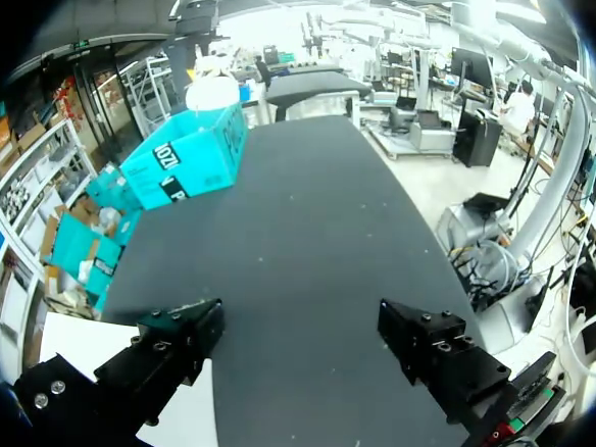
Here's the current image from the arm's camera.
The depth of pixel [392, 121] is 2071 millimeters.
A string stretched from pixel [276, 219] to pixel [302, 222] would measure 52 millimeters.
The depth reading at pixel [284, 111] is 1289 millimeters.
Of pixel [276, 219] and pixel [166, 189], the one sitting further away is pixel [166, 189].
